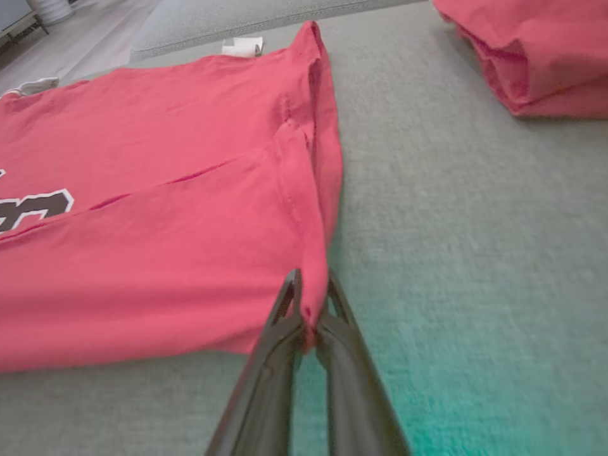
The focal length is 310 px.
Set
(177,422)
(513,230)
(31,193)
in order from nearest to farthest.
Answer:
1. (177,422)
2. (513,230)
3. (31,193)

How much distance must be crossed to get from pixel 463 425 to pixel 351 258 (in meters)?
0.067

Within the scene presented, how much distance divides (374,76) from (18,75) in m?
2.544

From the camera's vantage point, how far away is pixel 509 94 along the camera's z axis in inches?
6.16

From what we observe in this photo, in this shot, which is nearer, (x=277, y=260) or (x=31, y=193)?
(x=277, y=260)

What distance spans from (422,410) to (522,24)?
196 mm

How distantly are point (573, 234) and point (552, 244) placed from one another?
10 millimetres

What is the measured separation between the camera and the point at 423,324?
10.6cm

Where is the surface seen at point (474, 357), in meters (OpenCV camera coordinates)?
(0.056, 0.042, 0.097)

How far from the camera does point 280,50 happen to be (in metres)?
0.238

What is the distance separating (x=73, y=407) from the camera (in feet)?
0.361

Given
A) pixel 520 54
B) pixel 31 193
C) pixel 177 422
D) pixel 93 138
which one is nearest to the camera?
pixel 177 422

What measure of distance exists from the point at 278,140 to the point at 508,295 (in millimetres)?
118

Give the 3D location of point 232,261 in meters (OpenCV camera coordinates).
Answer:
(-0.028, 0.014, 0.124)

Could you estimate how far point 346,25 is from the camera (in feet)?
0.935

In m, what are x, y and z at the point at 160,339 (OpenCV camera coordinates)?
(-0.052, 0.040, 0.110)

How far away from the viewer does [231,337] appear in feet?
0.349

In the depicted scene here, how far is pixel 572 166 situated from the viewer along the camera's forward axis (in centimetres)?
13.7

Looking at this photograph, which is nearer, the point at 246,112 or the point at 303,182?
the point at 303,182

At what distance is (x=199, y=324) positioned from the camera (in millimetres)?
110

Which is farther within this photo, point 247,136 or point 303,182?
point 247,136

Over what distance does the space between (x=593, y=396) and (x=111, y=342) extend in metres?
0.161

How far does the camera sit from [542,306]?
103 mm
